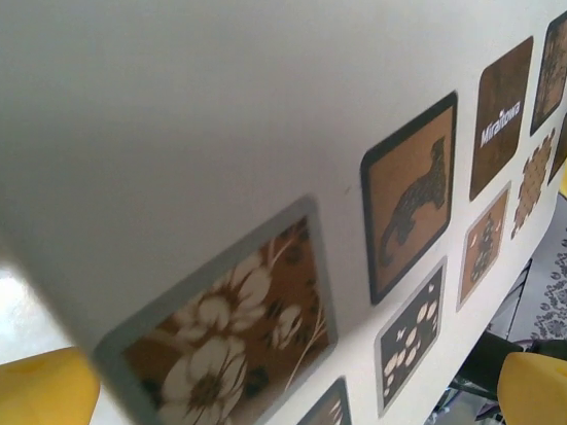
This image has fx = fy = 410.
### What depth does the camera see the spot at [533, 164] at, in millimeters?
About 169 mm

### what is distance of the spot at [386, 412] to the camera
Answer in millimeters.
About 123 mm

### Need depth of the spot at [480, 380] from the camera. Answer in millimeters.
About 444 mm

### Could you estimate how far the spot at [564, 193] is from the camera, in millimeters?
About 263 mm

